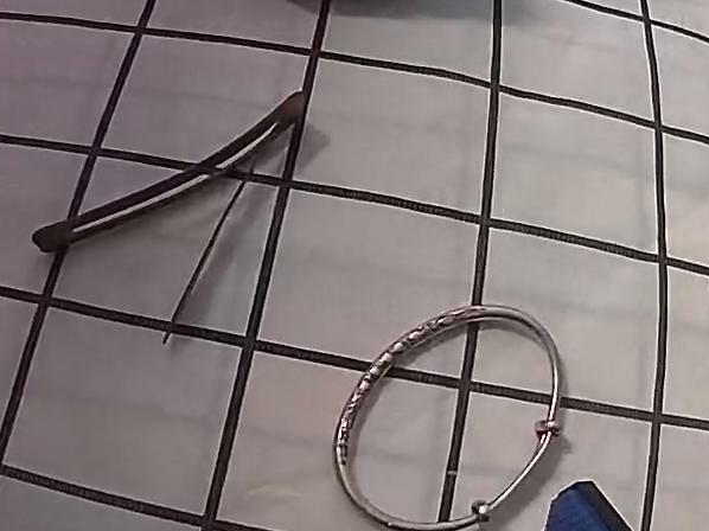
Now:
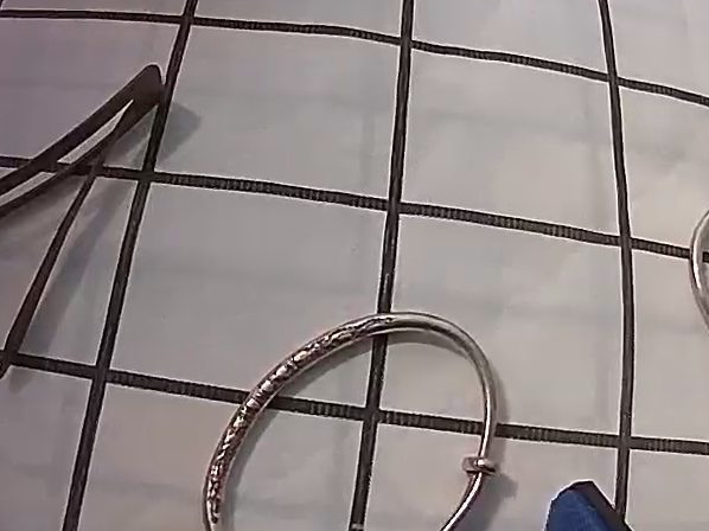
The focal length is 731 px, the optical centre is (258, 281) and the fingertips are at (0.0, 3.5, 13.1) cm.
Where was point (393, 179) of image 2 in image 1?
[484, 198]
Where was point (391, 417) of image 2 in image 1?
[480, 388]
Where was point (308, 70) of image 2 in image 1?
[415, 103]
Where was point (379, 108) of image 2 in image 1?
[472, 139]
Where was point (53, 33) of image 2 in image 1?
[196, 53]
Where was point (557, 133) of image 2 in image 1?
[612, 168]
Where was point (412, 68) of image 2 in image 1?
[499, 108]
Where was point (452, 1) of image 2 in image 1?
[530, 52]
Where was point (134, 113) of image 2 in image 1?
[277, 130]
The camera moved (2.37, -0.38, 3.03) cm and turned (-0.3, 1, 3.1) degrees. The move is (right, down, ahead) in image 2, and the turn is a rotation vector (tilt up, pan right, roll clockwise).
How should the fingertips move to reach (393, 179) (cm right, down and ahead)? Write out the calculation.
Match in image 1: (484, 198)
Lens distortion: too large to triangulate
Depth by eye ≈ 13.6 cm
Right of the camera = (x − centre x) × depth ÷ focal length = (393 − 258) × 13.6 ÷ 731 = 2.5 cm
Down from the camera = (y − centre y) × depth ÷ focal length = (179 − 281) × 13.6 ÷ 731 = -1.9 cm
From the fingertips = (right, down, depth) − fingertips = (2.5, -1.9, 13.6) − (0.0, 3.5, 13.1) = (2.5, -5.4, 0.5) cm
Would the fingertips close on that exact spot? no
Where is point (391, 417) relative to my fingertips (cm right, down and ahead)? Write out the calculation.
Match in image 1: (480, 388)
Lens distortion: too large to triangulate
Depth by eye ≈ 12.1 cm
Right of the camera = (x − centre x) × depth ÷ focal length = (391 − 258) × 12.1 ÷ 731 = 2.2 cm
Down from the camera = (y − centre y) × depth ÷ focal length = (417 − 281) × 12.1 ÷ 731 = 2.3 cm
From the fingertips = (right, down, depth) − fingertips = (2.2, 2.3, 12.1) − (0.0, 3.5, 13.1) = (2.2, -1.2, -1.0) cm
Would the fingertips close on that exact spot? maybe
